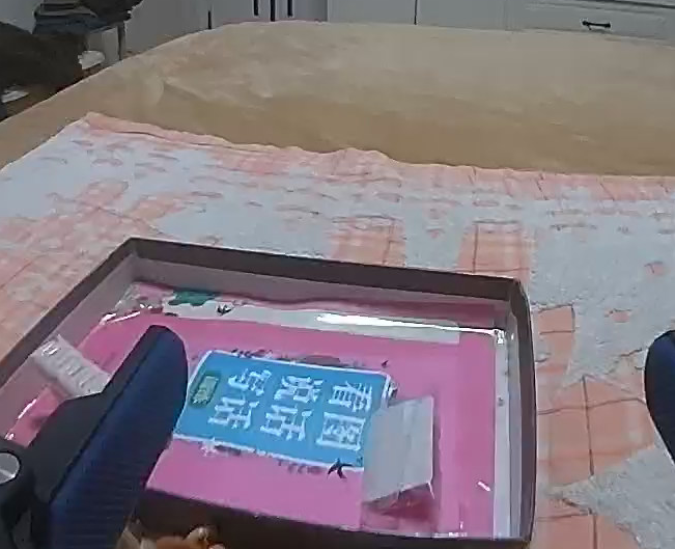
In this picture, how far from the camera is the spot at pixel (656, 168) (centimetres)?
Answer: Approximately 72.1 cm.
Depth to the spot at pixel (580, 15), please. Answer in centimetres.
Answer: Estimated at 240.2 cm.
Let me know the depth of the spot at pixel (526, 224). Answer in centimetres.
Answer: The camera is 56.8 cm from the spot at pixel (526, 224).
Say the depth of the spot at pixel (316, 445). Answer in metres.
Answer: The spot at pixel (316, 445) sits about 0.354 m away.
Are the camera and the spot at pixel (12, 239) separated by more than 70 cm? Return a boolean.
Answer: False
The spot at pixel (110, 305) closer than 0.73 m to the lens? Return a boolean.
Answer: True
